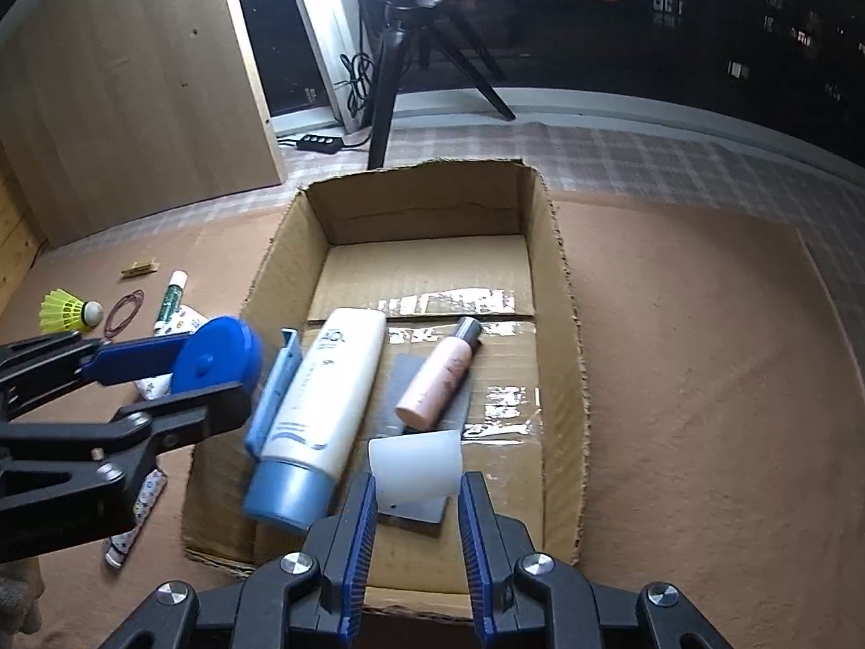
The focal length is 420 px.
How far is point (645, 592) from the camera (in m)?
0.06
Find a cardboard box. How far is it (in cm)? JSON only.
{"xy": [568, 314], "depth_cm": 18.1}
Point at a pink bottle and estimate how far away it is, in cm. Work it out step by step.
Pixel: (437, 382)
Endpoints: (423, 363), (461, 387)
Size in the image = √((461 − 423)² + (387 − 363)²) = 45 px
True size ≈ 2.5 cm
Distance from the camera = focal length × true size / size in the image = 420 × 2.5 / 45 = 23.3 cm
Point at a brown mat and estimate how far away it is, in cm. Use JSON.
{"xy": [716, 382], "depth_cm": 20.8}
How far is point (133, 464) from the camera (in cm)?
9.8
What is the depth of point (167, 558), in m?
0.21
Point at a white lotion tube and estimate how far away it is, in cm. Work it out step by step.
Pixel: (333, 396)
Endpoints: (282, 402), (358, 430)
Size in the image = √((358 − 282)² + (430 − 402)²) = 81 px
True size ≈ 4.3 cm
Distance from the camera = focal length × true size / size in the image = 420 × 4.3 / 81 = 22.3 cm
